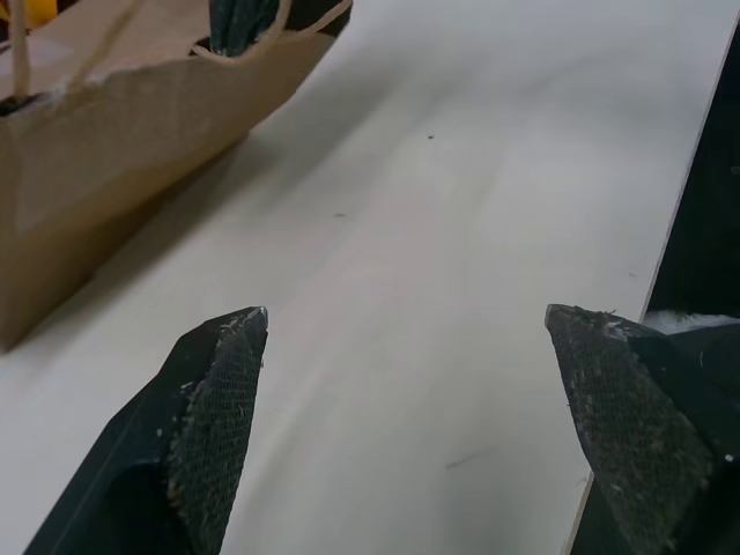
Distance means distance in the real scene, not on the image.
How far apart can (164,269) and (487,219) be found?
6.59 inches

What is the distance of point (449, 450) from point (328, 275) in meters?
0.098

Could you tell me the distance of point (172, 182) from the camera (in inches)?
10.02

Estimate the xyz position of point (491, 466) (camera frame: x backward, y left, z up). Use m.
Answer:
(-0.152, -0.041, -0.063)

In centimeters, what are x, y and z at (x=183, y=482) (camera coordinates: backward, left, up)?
(-6.0, 2.5, -2.7)

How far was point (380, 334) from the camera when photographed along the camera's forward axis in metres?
0.195

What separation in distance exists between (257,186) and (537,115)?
0.625 ft

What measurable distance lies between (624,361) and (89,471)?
7.9 cm

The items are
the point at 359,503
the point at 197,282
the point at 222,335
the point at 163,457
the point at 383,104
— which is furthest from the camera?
the point at 383,104

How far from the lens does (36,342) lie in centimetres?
20.3

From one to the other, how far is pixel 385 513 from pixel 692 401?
0.112 m

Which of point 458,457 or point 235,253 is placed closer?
point 458,457

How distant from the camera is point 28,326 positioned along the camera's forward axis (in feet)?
0.683

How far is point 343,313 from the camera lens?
8.00 inches

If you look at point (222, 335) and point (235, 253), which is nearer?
point (222, 335)

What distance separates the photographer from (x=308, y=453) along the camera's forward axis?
162mm

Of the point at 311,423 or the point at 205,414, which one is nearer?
the point at 205,414

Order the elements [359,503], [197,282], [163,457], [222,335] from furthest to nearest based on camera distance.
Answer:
[197,282], [359,503], [222,335], [163,457]

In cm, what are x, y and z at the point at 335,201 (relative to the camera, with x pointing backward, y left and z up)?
(-25.4, 1.9, 4.4)

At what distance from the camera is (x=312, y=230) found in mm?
240

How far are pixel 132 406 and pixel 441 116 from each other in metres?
0.287

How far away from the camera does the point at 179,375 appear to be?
6.8cm

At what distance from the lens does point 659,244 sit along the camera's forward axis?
0.227 meters
